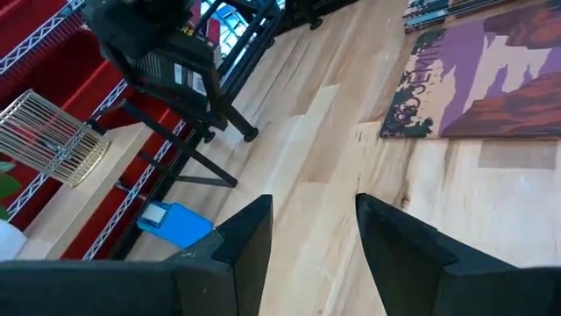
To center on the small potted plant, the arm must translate left.
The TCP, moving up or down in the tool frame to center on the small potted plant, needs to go 6 in down.
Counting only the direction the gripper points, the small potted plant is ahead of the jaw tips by 8 in.
